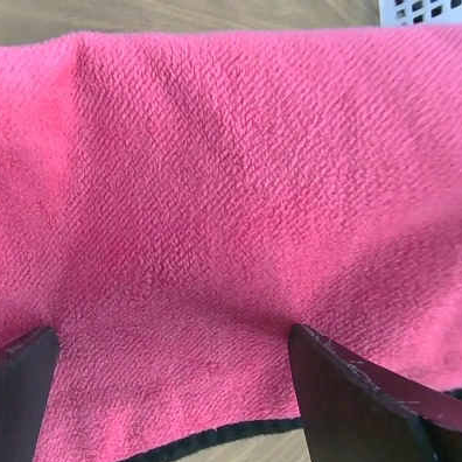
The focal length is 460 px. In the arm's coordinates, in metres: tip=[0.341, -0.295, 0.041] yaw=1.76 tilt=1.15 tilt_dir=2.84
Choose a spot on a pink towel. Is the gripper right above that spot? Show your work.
Pink towel: at (168, 198)
Where the gripper would land: (168, 337)
Offset right in the picture ≈ -0.015 m
Offset up in the picture ≈ 0.040 m
Picture right, in the arm's axes = (cos(yaw), sin(yaw)) = (cos(1.76), sin(1.76)) = (-0.188, 0.982)
Picture up, in the arm's axes = (-sin(yaw), cos(yaw)) = (-0.982, -0.188)
Move = offset right × picture right + offset up × picture up = -0.015 × (-0.188, 0.982) + 0.040 × (-0.982, -0.188) = (-0.036, -0.022) m
New position = tip + move = (0.341, -0.295) + (-0.036, -0.022) = (0.305, -0.317) m
Length of the move = √((-0.036)² + (-0.022)²) = 0.042 m
Lined up (within 0.02 m)? 0.042 ≥ 0.02, so no
